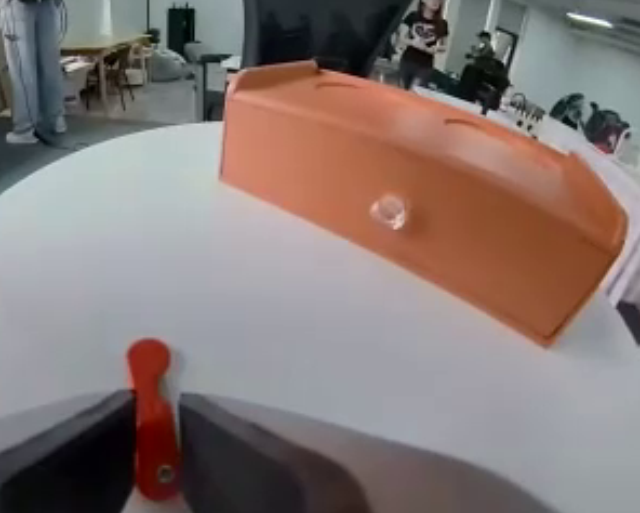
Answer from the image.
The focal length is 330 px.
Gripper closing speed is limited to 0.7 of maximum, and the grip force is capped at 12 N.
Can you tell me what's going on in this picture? A gripper holds a small red object above a white surface with an orange, box-like item on it, while people and furniture fill the room behind.
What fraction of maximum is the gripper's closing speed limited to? The closing speed is limited to 0.7 of maximum.
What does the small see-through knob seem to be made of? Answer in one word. Plastic
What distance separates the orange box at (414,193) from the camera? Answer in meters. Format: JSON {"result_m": 0.18}
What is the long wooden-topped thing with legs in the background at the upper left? A table
